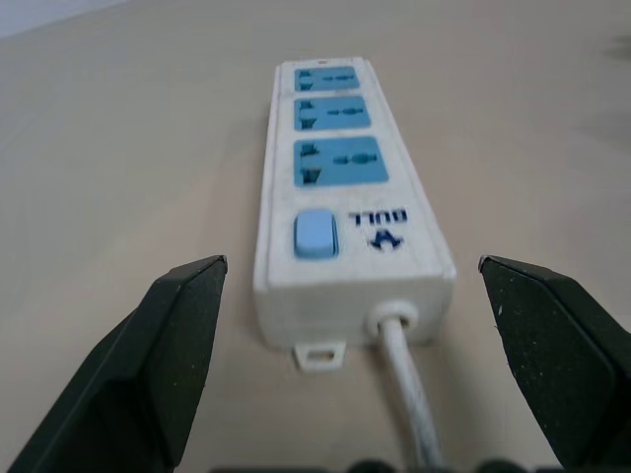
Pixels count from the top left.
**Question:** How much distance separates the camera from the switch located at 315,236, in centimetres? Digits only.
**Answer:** 11.2

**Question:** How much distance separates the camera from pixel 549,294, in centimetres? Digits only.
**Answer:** 7.5

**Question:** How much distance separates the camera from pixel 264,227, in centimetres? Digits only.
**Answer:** 12.2

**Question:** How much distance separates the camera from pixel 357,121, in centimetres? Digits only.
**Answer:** 16.9

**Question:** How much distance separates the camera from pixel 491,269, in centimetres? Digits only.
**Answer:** 9.8

